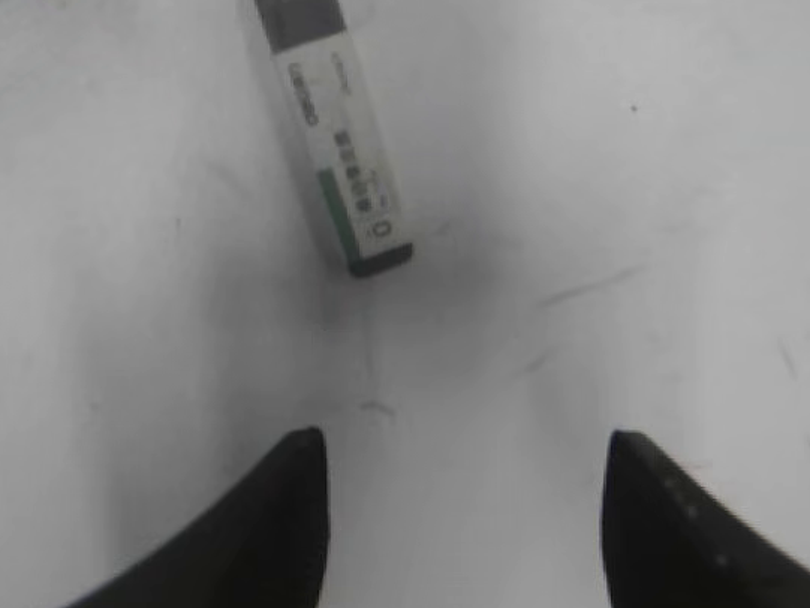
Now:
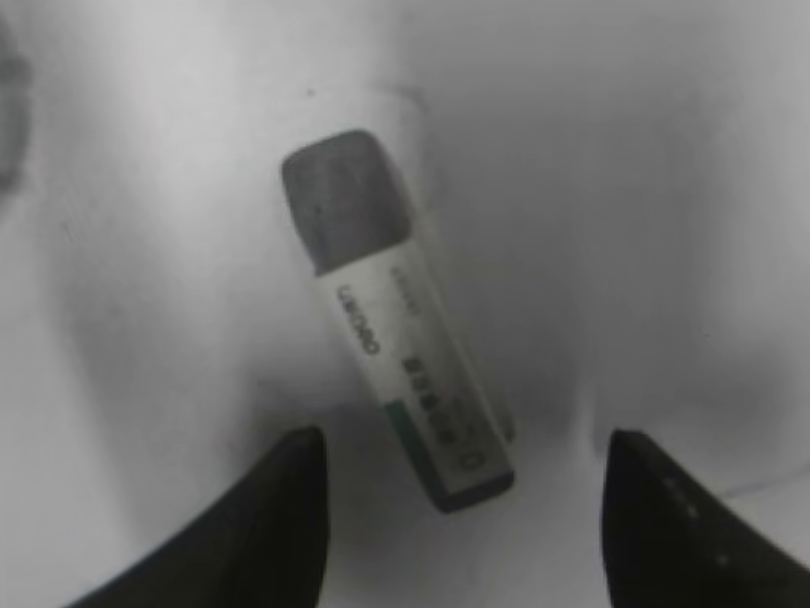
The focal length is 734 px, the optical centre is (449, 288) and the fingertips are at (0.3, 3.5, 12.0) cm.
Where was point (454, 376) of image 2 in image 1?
[374, 152]
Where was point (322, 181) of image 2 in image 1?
out of view
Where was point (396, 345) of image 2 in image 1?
[331, 119]
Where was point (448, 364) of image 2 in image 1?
[370, 141]
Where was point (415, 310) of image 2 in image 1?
[348, 91]
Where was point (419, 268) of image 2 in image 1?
[353, 58]
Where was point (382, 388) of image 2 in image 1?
[317, 156]
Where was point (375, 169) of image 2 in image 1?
out of view
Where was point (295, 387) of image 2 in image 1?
[241, 175]
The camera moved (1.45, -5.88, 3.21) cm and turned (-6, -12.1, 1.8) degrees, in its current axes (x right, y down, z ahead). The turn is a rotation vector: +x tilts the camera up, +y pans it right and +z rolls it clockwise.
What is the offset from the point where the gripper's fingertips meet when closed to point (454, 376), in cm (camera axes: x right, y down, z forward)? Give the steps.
In image 1: (374, 152)
Lens distortion: small
With the camera's turn undone = (374, 152) rotated by (6, 12.1, -1.8) degrees = (524, 70)
Shift in y = 70 − 376 = -306 px
Pixels from centre = 70 − 288 = -218 px
Depth = (focal length × move down − pixels from centre × move ahead) / shift = (734 × (-5.88) − (-218) × 3.21) / (-306) = (-4315.92 − (-699.78)) / (-306) = -3616.14 / (-306) = 11.8 cm
Right of the camera = (x − centre x) × depth / focal length = (454 − 449) × 11.8 / 734 = 0.1 cm
Down from the camera = (y − centre y) × depth / focal length = (376 − 288) × 11.8 / 734 = 1.4 cm
From the fingertips = (right, down, depth) − fingertips = (0.1, 1.4, 11.8) − (0.3, 3.5, 12.0) = (-0.2, -2.1, -0.2) cm
Between the fingers? no
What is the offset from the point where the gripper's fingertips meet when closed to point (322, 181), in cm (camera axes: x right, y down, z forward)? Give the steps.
In image 1: out of view, so can't triangulate
Depth ≈ 11.1 cm
Right of the camera = (x − centre x) × depth / focal length = (322 − 449) × 11.1 / 734 = -1.9 cm
Down from the camera = (y − centre y) × depth / focal length = (181 − 288) × 11.1 / 734 = -1.6 cm
From the fingertips = (right, down, depth) − fingertips = (-1.9, -1.6, 11.1) − (0.3, 3.5, 12.0) = (-2.2, -5.1, -0.9) cm
Between the fingers? no
